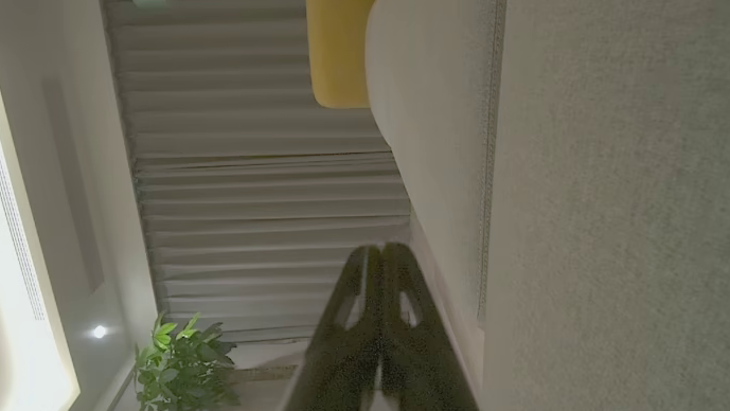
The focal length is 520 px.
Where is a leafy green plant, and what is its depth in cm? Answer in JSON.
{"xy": [184, 365], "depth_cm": 336.9}
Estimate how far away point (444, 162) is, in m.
0.695
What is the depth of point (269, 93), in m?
3.706
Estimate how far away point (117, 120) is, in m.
3.653
